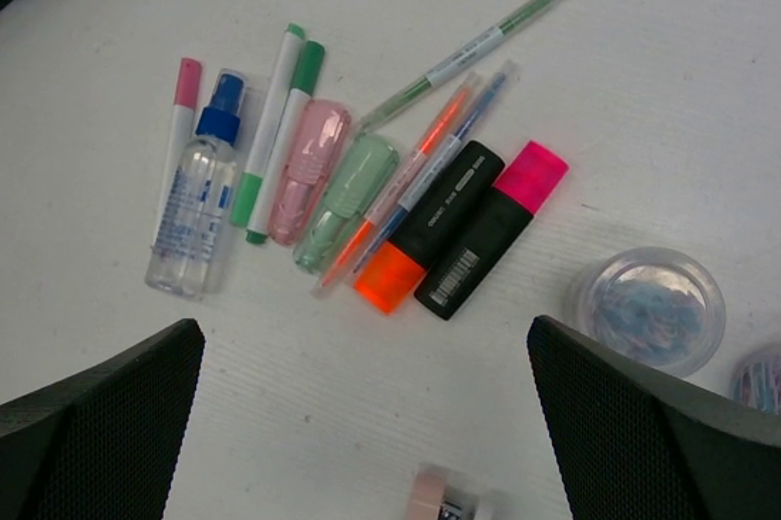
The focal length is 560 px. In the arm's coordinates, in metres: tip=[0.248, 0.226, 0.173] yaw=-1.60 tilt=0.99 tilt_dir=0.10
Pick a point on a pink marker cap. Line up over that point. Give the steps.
Pink marker cap: pixel (534, 174)
Where the gripper would land: (422, 315)
Error right in the image ~ 0.061 m
Error up in the image ~ 0.074 m
Image right, in the arm's axes = (cos(yaw), sin(yaw)) = (cos(-1.60), sin(-1.60)) = (-0.029, -1.000)
Image up, in the arm's axes = (-sin(yaw), cos(yaw)) = (1.000, -0.029)
Move = error right * image right + error up * image up = 0.061 * (-0.029, -1.000) + 0.074 * (1.000, -0.029) = (0.072, -0.063) m
New position = tip + move = (0.248, 0.226) + (0.072, -0.063) = (0.320, 0.163) m
Length of the move = sqrt(0.072**2 + (-0.063)**2) = 0.096 m
Lined up before the move (within 0.02 m)? 0.096 >= 0.02, so no
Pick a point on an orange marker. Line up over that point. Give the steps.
Orange marker: pixel (448, 115)
Where the gripper would land: (422, 315)
Error right in the image ~ 0.017 m
Error up in the image ~ 0.111 m
Image right, in the arm's axes = (cos(yaw), sin(yaw)) = (cos(-1.60), sin(-1.60)) = (-0.029, -1.000)
Image up, in the arm's axes = (-sin(yaw), cos(yaw)) = (1.000, -0.029)
Move = error right * image right + error up * image up = 0.017 * (-0.029, -1.000) + 0.111 * (1.000, -0.029) = (0.111, -0.020) m
New position = tip + move = (0.248, 0.226) + (0.111, -0.020) = (0.359, 0.206) m
Length of the move = sqrt(0.111**2 + (-0.020)**2) = 0.113 m
Lined up before the move (within 0.02 m)? 0.113 >= 0.02, so no
